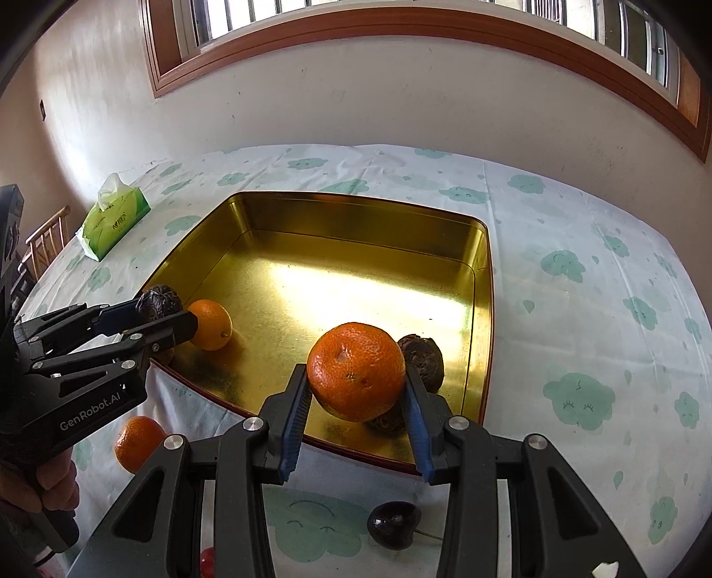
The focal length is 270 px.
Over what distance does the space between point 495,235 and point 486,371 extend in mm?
191

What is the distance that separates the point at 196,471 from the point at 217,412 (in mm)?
107

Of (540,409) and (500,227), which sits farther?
(500,227)

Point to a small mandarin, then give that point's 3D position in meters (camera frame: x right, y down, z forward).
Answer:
[211, 324], at (-0.097, 0.016, 0.167)

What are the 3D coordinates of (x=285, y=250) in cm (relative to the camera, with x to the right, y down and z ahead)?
(-6.7, -4.9, 25.2)

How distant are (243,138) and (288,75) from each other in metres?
0.23

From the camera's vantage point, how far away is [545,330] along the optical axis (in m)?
0.18

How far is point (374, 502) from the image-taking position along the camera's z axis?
0.391 feet

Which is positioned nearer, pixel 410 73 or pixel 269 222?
pixel 269 222

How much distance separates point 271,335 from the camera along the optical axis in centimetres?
19.3

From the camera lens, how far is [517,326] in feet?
0.60

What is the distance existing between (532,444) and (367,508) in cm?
10.1

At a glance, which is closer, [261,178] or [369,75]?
[261,178]

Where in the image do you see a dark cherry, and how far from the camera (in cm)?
(394, 524), 9.6 cm

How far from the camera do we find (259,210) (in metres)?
0.25

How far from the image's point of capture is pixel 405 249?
0.775 ft

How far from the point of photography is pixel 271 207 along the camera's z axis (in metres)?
0.24

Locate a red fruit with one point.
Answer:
(207, 562)

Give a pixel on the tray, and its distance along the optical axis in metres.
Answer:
[356,213], 0.224 metres

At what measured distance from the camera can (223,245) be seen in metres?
0.25

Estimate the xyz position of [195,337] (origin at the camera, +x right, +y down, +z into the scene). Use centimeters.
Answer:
(-10.9, 2.5, 16.3)
